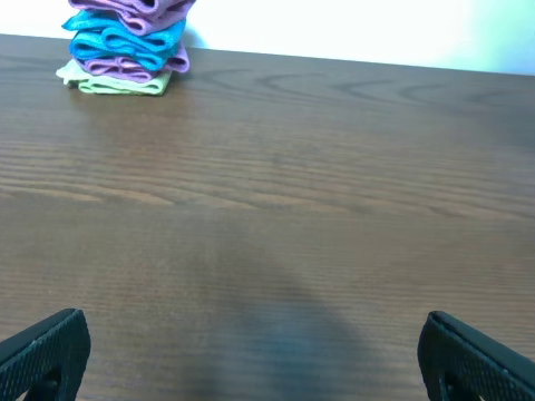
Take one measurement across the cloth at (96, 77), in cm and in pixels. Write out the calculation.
Physical span ≈ 13.8 cm
Edge pixels: (56, 73), (165, 86)
Apparent span = sqrt((165 - 56)^2 + (86 - 73)^2) = 110 px
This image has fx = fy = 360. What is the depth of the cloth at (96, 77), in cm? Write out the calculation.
Depth = focal length * physical span / apparent span = 360 * 13.8 / 110 = 45.2 cm
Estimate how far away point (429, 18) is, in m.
0.56
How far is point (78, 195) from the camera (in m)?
0.32
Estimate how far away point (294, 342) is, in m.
0.24
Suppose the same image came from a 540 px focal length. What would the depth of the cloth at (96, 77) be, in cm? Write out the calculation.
Depth = focal length * physical span / apparent span = 540 * 13.8 / 110 = 67.7 cm
